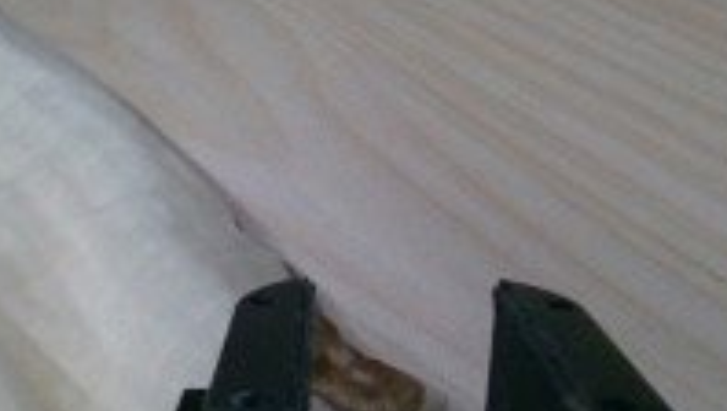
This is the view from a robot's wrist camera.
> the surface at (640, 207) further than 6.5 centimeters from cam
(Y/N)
Y
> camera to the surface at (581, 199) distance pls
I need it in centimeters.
about 16.1 centimeters
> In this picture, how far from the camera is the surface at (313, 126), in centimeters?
about 17.3 centimeters
